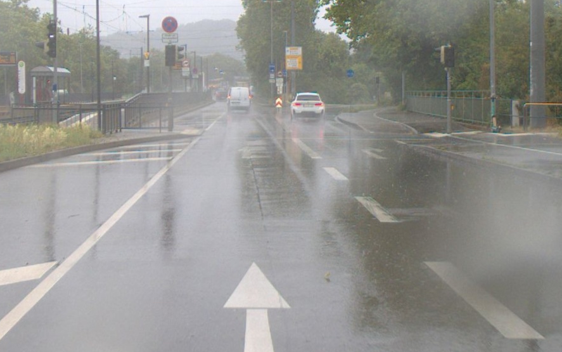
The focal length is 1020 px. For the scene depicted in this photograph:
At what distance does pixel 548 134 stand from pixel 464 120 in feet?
41.1

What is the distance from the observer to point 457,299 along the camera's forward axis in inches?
313

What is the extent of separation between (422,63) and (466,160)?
43433 millimetres

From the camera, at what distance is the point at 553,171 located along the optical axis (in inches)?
727

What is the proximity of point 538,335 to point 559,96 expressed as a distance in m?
29.9

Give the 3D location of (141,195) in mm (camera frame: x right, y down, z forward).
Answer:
(-2096, 274, 15466)

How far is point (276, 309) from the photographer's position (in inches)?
300

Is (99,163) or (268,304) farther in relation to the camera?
(99,163)

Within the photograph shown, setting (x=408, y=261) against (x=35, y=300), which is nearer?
(x=35, y=300)

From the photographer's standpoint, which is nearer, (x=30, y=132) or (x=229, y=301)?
(x=229, y=301)

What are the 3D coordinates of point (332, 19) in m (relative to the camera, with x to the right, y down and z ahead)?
(3.54, -10.23, 70.05)

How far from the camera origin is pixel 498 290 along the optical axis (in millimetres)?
8254

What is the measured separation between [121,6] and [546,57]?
51.9ft

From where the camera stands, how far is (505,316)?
7.30m

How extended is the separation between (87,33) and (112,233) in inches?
1056

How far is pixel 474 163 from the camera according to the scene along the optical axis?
2273cm

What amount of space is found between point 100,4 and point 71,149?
11291 mm

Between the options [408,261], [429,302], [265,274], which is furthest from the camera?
[408,261]

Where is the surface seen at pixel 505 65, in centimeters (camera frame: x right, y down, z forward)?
(851, -400, 3860)

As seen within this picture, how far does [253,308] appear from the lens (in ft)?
24.7

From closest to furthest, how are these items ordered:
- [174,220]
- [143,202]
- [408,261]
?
[408,261], [143,202], [174,220]

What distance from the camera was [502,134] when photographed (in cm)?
3258

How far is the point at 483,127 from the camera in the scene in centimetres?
3834
